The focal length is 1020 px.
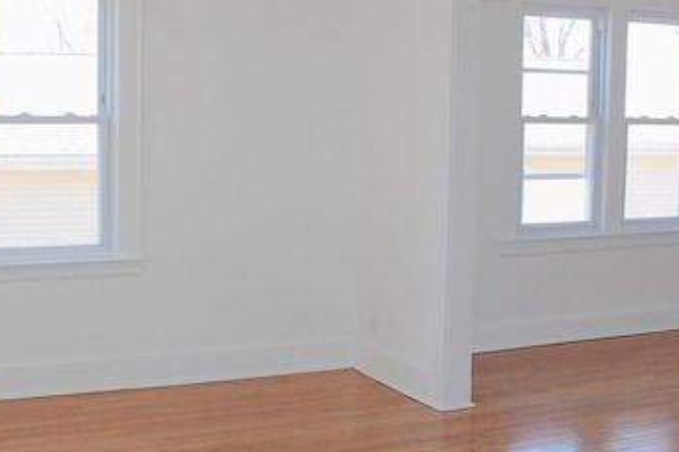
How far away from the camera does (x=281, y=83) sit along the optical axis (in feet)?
18.7

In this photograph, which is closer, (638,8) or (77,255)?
(77,255)

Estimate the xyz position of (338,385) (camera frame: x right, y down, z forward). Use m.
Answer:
(-0.01, 0.88, 5.70)

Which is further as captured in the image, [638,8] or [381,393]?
[638,8]

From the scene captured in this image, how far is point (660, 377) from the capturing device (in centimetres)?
616

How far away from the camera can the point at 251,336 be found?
5.81 metres

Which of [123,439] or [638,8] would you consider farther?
[638,8]

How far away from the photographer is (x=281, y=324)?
5.88m

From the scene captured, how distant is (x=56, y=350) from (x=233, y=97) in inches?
65.8

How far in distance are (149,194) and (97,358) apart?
92 cm

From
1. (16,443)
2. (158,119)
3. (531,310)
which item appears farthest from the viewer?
(531,310)

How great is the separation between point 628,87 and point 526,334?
1.81m

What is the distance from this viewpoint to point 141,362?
551cm

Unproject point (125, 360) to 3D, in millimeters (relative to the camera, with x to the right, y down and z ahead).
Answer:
(-1160, 729, 5470)

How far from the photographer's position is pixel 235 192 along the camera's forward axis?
5.66 meters

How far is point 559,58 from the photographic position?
6.79 m

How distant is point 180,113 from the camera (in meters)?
5.46

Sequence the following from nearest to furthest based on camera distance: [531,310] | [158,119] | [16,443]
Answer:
[16,443] → [158,119] → [531,310]

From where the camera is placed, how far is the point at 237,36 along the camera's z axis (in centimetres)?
555

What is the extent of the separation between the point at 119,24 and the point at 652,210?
4.05 metres

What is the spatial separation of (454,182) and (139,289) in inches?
69.6

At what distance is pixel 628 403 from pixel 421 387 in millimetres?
1103

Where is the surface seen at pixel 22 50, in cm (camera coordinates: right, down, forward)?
(-163, -91, 512)
